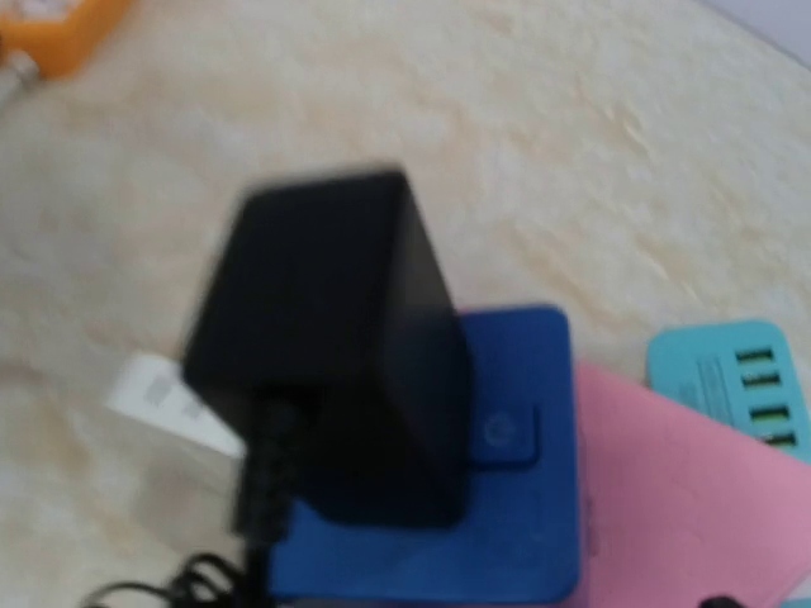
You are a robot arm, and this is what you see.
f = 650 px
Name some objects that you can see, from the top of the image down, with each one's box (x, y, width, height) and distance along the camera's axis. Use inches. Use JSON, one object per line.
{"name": "orange plastic box", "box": [0, 0, 133, 79], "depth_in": 11.7}
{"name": "black power adapter", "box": [184, 170, 287, 372], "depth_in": 2.8}
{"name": "teal USB charger", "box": [648, 320, 163, 144], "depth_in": 7.5}
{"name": "pink folder", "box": [577, 365, 234, 243], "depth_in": 5.7}

